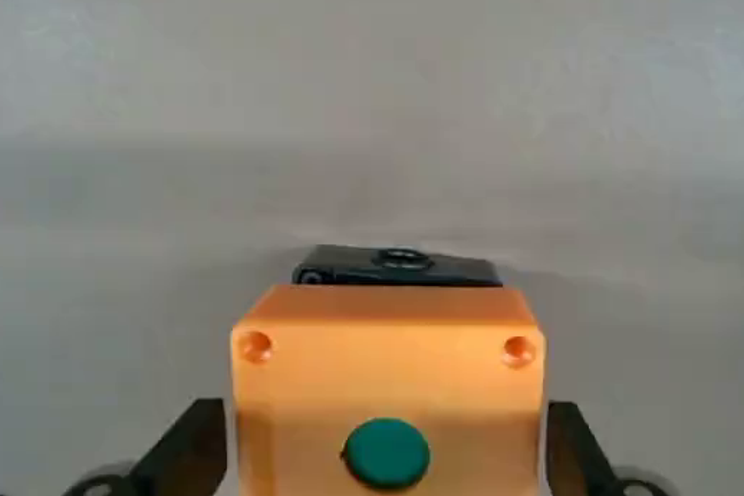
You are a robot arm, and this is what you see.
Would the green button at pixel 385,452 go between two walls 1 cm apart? nope
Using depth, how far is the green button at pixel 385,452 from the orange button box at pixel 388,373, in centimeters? Straight line: 2 cm.
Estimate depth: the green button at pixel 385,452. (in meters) Around 0.14 m.
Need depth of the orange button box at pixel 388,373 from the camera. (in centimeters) The depth is 14 cm.
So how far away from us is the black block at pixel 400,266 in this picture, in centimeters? Somewhere near 19 cm.
